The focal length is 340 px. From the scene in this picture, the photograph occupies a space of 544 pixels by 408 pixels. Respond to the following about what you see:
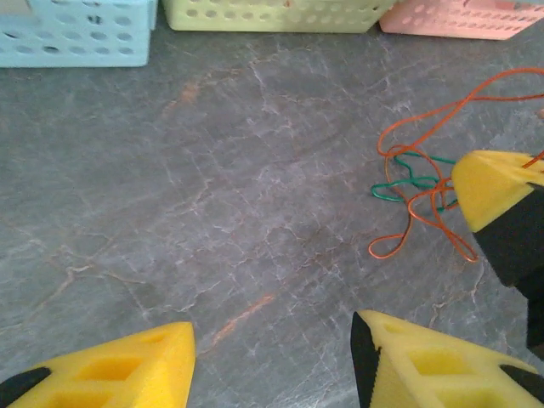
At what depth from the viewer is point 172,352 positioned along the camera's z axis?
0.250 ft

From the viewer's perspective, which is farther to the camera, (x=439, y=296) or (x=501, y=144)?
(x=501, y=144)

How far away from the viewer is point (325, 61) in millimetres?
308

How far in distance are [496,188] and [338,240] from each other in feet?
0.429

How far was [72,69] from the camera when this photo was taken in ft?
0.768

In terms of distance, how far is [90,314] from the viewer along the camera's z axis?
0.684 feet

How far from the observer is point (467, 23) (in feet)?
1.115

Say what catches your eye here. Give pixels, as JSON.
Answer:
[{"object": "thin green cable", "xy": [410, 179]}]

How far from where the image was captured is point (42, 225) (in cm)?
20.9

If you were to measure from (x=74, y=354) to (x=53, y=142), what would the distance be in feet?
0.640

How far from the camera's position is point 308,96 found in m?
0.294

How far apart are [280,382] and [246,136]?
18.6cm

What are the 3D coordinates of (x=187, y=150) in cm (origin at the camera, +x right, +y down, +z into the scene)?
(-6.0, -4.1, 25.0)

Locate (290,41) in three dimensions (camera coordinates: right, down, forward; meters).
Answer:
(0.020, -0.147, 0.300)

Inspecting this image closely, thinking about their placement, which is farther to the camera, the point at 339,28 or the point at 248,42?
the point at 339,28

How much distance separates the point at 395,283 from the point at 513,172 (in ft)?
0.485

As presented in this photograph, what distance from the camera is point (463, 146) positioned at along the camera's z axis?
345 millimetres

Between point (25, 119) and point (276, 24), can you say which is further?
point (276, 24)
